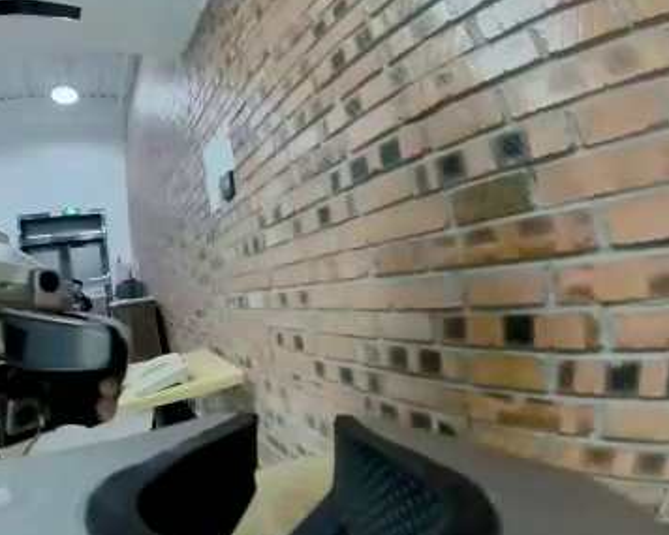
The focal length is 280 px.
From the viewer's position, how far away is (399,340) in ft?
1.70

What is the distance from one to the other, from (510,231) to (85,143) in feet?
20.39

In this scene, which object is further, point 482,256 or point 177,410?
point 177,410

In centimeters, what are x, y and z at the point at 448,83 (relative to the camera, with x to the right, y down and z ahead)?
(18.0, -28.1, 38.8)

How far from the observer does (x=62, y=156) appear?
3.56m

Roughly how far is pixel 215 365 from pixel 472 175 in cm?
111.0

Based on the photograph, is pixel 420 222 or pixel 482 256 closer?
pixel 482 256

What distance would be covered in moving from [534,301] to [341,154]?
1.429 ft

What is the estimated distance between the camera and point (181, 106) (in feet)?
4.44

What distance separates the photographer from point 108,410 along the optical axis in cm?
13.9

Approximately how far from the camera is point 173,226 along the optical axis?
1.68m

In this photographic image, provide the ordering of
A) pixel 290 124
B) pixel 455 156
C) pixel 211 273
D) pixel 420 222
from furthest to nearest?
pixel 211 273, pixel 290 124, pixel 420 222, pixel 455 156

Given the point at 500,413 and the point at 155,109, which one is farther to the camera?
the point at 155,109

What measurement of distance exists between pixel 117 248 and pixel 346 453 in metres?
5.54

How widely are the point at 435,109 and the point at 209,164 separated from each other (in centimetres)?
98.6

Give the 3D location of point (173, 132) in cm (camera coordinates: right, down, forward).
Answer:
(-96.9, -85.2, 148.9)

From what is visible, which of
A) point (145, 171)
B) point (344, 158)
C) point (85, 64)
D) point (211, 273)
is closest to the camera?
point (344, 158)

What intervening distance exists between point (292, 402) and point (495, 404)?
2.018ft

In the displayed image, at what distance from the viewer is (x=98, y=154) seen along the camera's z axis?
392.0cm

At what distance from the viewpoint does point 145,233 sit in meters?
2.77

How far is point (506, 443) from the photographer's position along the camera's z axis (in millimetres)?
373

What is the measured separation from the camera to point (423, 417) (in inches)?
19.16

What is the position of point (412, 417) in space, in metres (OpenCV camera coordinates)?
(0.155, 0.286, 0.504)
